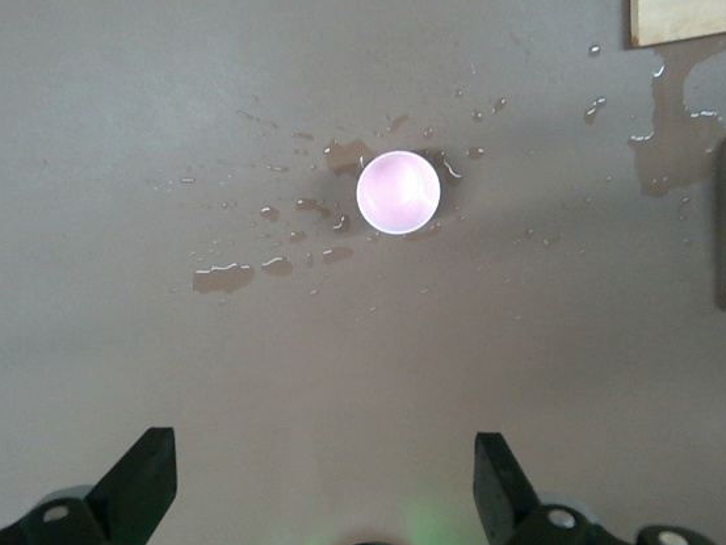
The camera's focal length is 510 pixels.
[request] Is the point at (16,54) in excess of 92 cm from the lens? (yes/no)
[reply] No
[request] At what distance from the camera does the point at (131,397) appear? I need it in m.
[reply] About 0.628 m.
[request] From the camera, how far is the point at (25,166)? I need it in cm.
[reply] Approximately 54.2 cm.
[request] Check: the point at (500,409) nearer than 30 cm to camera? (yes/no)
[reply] No
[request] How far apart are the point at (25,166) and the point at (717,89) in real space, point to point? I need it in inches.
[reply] Approximately 29.0 in.
